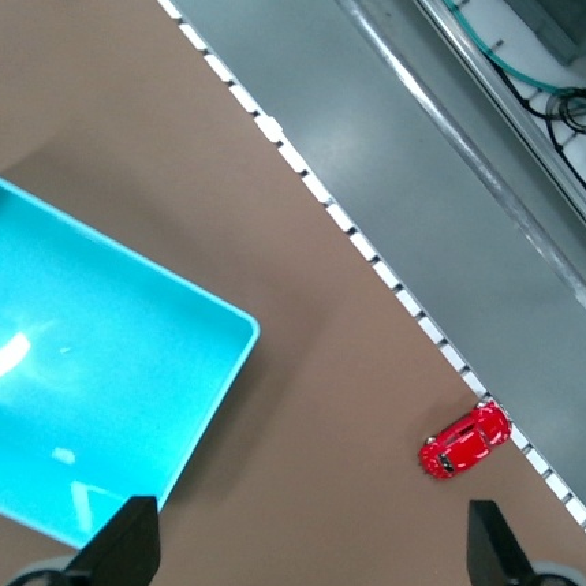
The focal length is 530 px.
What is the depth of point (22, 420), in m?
0.524
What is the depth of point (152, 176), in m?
0.540
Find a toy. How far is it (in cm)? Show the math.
Pixel: (466, 441)
Edges: (425, 469), (505, 414)
Span in the image = sqrt((505 - 425)^2 + (469 - 414)^2) = 97 px
Real span: about 10.6 cm
Distance from the camera = focal length * real span / span in the image = 530 * 10.6 / 97 = 57.9 cm
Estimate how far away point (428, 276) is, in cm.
134.9
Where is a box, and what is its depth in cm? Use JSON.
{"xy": [119, 385], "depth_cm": 53.7}
